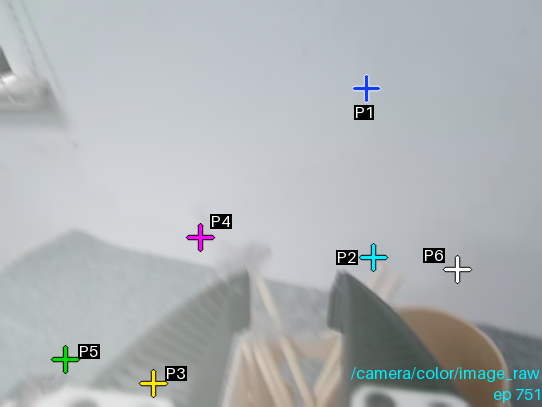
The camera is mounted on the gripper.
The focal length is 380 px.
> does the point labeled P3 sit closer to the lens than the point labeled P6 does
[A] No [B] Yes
[B]
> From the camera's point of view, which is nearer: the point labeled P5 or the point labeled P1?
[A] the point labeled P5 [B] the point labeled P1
[B]
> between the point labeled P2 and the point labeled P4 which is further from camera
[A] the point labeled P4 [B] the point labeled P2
[A]
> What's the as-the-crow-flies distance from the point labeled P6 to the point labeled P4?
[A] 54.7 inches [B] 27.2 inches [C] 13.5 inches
[C]
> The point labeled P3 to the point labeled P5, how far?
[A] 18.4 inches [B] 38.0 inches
[A]
